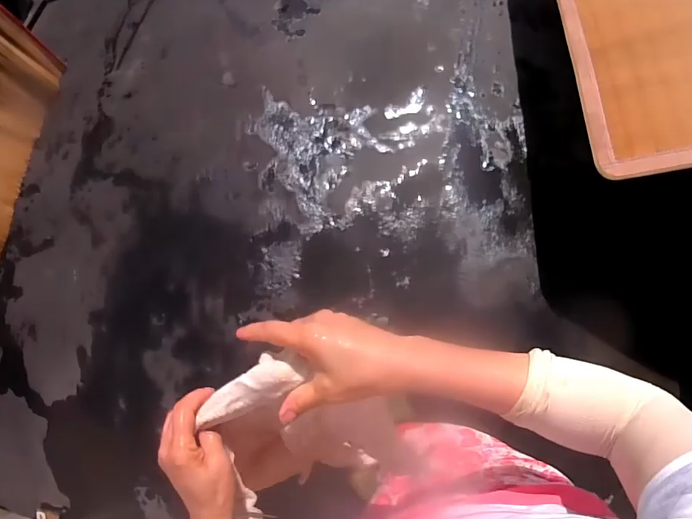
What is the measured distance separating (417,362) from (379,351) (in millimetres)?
30

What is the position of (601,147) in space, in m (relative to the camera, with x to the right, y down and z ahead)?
(0.667, -0.309, 1.077)

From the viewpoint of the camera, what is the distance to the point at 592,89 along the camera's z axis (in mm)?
1122

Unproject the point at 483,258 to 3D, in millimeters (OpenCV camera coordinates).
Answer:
(411, -4, 1358)

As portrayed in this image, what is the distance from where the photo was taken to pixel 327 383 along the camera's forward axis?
0.352 m

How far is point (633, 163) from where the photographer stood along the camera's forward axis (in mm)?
971

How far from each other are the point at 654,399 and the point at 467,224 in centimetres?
114.6

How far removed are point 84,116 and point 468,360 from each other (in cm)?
172.4

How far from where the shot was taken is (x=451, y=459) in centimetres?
55.3

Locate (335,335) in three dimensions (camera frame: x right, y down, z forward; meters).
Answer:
(-0.009, 0.057, 0.351)

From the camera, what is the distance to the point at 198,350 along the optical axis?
1293 millimetres

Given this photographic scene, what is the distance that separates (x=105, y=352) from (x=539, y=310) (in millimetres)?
1343

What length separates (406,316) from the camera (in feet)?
4.369

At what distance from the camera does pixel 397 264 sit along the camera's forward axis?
1379mm

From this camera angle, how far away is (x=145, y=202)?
4.811 feet

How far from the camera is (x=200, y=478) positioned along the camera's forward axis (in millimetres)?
351

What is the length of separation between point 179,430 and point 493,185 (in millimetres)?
1323
